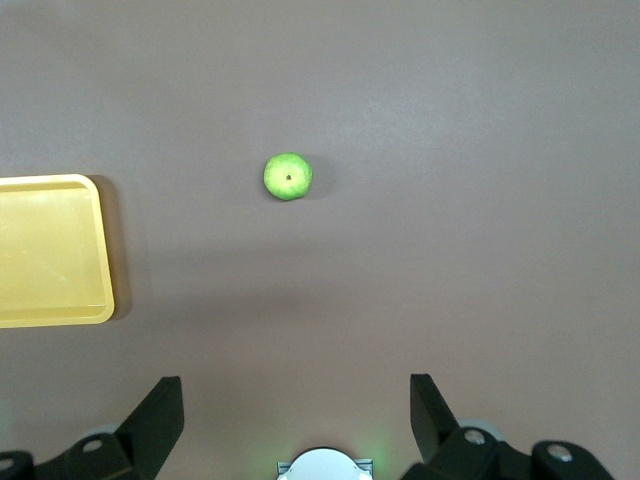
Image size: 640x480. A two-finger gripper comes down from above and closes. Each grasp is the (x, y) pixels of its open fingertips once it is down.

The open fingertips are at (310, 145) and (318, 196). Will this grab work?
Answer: No

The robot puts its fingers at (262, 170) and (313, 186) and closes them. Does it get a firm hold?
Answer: Yes

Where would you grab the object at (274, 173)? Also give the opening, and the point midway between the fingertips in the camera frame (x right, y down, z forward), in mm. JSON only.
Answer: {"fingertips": [[288, 148], [289, 204]], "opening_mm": 90, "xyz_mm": [-54, -105, 629]}

